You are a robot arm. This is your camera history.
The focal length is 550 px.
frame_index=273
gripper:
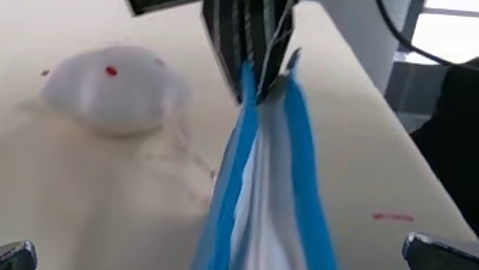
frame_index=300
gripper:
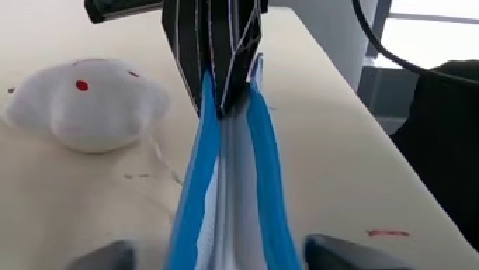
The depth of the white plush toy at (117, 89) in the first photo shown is 323 millimeters.
